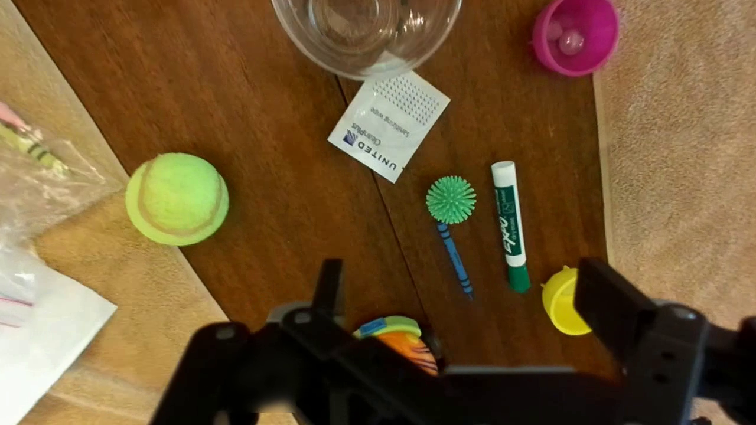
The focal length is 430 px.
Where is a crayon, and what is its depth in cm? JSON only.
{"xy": [454, 260], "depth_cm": 37.2}
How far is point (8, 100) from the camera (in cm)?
29.2
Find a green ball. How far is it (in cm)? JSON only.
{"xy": [452, 199], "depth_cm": 33.5}
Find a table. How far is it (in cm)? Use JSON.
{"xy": [277, 189], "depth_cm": 34.3}
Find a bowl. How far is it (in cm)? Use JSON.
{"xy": [558, 298], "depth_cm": 39.2}
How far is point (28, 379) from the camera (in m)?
0.33
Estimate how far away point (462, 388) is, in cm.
8.6
